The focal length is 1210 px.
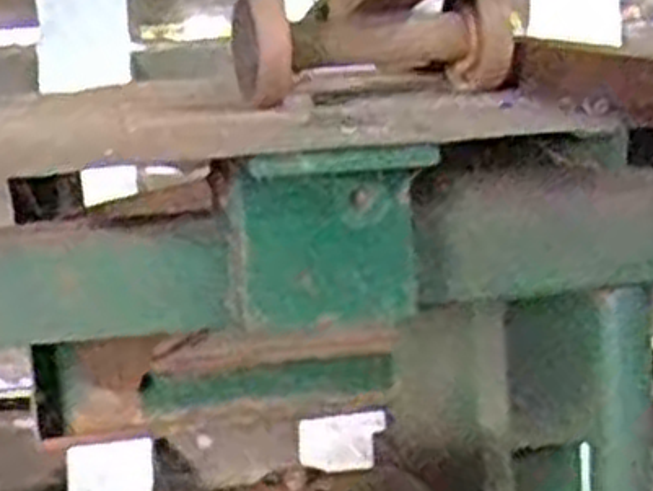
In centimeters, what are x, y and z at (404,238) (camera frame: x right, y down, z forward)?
(3.5, -0.3, 53.7)

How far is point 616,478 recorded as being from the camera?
70.8cm

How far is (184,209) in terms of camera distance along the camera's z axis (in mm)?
547

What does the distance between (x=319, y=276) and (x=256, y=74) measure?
0.121 metres

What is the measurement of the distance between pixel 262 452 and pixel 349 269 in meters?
1.158

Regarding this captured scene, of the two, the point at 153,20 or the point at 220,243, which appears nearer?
the point at 220,243

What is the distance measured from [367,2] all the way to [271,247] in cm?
14.2

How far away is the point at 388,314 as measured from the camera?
21.68 inches

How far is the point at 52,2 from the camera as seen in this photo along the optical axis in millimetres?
1453

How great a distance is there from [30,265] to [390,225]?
0.163m

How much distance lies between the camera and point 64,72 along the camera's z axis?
1482mm

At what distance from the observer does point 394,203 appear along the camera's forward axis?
529 millimetres

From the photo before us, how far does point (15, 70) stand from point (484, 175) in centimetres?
107.1

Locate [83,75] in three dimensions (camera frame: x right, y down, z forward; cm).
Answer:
(-30.0, -20.9, 148.1)

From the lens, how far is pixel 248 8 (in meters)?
0.595

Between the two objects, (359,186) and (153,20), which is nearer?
(359,186)

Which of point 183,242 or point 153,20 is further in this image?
point 153,20

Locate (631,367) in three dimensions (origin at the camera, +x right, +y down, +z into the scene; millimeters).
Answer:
(162, 65, 653)

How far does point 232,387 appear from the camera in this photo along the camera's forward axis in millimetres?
1147

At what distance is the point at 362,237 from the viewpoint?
538 millimetres

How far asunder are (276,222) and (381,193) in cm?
4.8
